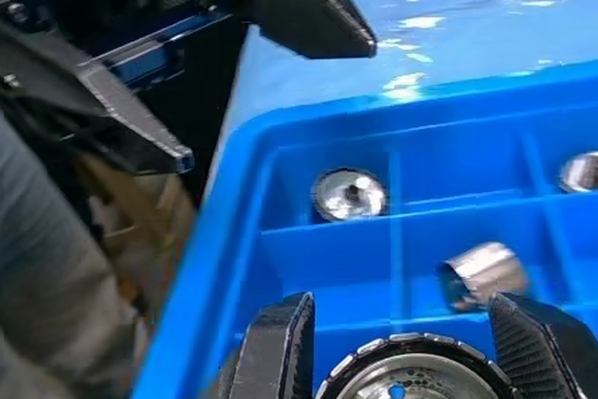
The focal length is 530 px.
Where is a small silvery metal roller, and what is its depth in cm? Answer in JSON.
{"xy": [488, 269], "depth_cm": 17.7}
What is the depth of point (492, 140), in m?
0.20
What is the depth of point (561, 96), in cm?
19.7
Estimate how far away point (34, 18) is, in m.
0.14
